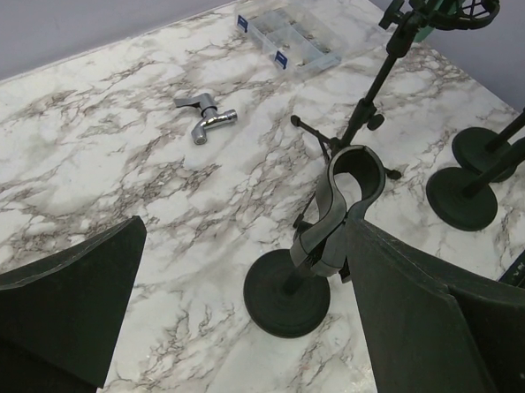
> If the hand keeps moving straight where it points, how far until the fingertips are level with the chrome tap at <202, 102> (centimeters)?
37.7 cm.
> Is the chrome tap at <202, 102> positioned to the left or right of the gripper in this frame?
Left.
